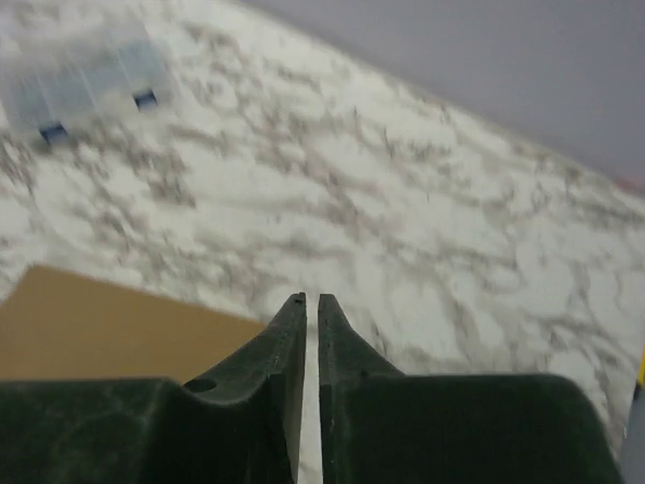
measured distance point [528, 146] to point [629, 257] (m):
0.199
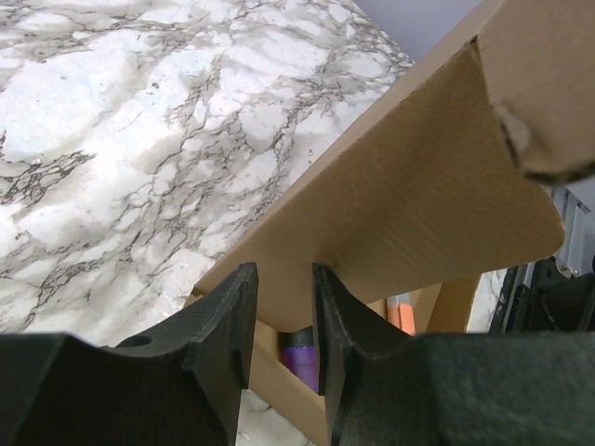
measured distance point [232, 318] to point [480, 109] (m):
0.086
